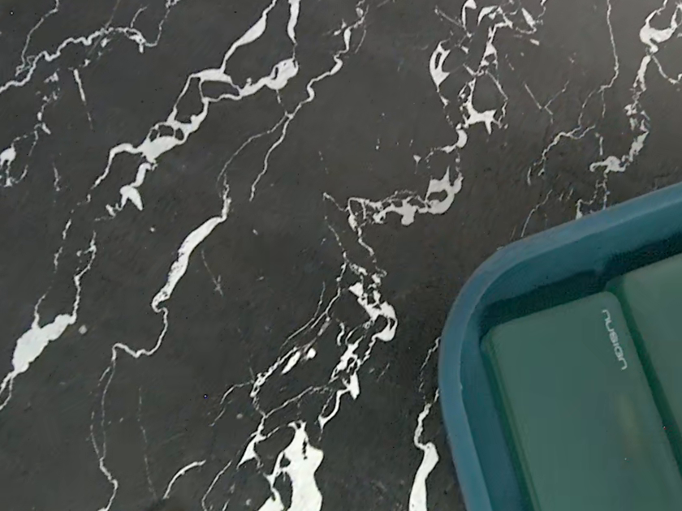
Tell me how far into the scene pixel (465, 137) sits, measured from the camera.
29.6 centimeters.
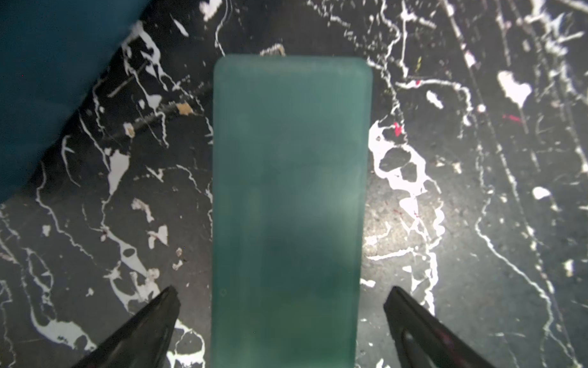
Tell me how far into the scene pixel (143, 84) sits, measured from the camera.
11.2 centimeters.
